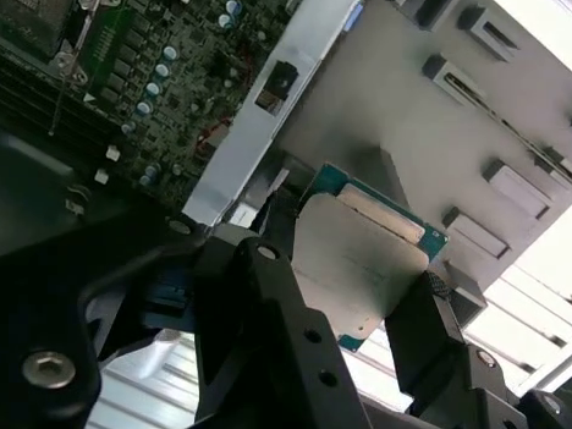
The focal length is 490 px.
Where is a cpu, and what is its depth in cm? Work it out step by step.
Location: (353, 265)
Endpoints: (295, 221), (403, 296)
Span in the image = √((403 - 295)² + (296 - 221)²) = 131 px
Real span ≈ 4.3 cm
Depth = focal length · real span / span in the image = 490 · 4.3 / 131 = 16.1 cm
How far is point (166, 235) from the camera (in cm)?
10.4
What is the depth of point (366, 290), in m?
0.15
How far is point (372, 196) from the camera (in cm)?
14.1
